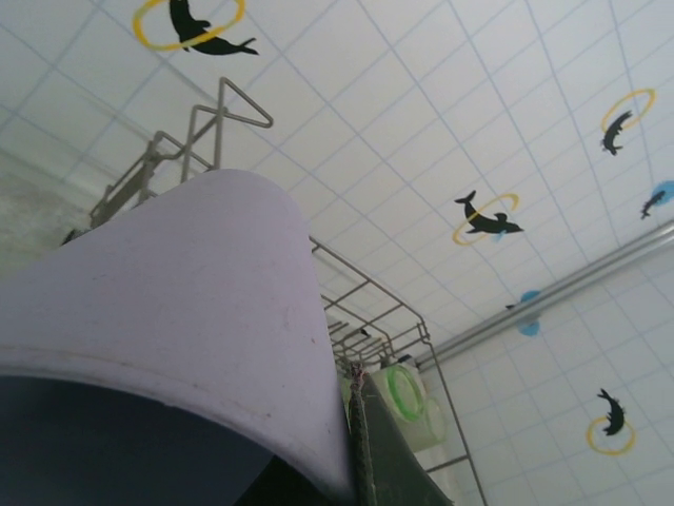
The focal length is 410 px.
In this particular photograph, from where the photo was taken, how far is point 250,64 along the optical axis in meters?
0.44

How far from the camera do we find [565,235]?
0.80m

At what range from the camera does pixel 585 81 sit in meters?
0.54

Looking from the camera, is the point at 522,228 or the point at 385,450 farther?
the point at 522,228

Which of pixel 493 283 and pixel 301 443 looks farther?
pixel 493 283

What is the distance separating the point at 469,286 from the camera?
86.1 cm

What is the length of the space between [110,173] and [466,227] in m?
0.55

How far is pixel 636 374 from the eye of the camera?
2.570ft

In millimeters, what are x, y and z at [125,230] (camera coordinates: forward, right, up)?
(90, -46, 5)

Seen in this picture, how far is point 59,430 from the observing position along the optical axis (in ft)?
0.34

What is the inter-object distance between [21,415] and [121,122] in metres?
0.44

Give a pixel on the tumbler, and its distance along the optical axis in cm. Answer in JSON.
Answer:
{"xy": [159, 317], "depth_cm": 6.5}

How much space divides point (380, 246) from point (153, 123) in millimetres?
396

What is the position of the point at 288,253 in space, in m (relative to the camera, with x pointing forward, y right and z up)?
(0.119, -0.014, 0.000)

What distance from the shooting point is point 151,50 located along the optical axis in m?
0.41

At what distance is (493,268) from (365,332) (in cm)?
29.9

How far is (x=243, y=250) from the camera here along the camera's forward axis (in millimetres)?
99

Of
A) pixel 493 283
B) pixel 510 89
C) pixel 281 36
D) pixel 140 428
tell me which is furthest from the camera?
pixel 493 283
